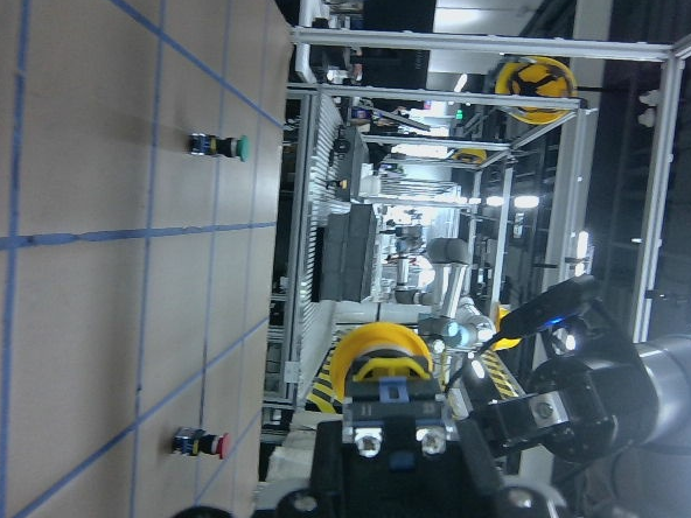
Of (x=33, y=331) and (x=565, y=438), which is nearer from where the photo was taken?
(x=565, y=438)

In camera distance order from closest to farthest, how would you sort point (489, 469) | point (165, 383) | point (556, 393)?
point (489, 469) < point (556, 393) < point (165, 383)

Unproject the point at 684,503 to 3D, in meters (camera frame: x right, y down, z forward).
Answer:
(0.270, 0.195, 0.426)

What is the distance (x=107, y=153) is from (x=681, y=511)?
621 millimetres

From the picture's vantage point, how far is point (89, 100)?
0.534m

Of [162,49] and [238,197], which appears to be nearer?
[162,49]

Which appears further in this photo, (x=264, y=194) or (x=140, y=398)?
(x=264, y=194)

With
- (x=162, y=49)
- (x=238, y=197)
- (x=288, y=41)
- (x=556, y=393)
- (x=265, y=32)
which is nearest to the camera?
(x=556, y=393)

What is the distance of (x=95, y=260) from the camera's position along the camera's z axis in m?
0.564

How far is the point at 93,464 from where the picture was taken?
584 mm

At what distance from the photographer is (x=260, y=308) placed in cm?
125.9

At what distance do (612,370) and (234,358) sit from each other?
0.857m

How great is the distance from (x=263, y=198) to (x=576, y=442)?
93.4 centimetres

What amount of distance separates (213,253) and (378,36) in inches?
29.10

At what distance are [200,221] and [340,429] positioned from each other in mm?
749

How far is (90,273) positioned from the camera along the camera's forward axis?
555 millimetres

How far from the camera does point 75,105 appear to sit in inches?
20.16

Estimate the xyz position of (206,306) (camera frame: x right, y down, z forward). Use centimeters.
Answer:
(-23.2, 7.9, 91.5)

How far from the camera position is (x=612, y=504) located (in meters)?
0.117

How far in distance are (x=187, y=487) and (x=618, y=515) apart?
2.926 feet

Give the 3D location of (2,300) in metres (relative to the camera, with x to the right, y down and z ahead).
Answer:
(-0.267, 0.032, 0.432)

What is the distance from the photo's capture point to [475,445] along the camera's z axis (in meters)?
0.135

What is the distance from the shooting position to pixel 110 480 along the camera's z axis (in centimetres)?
62.2
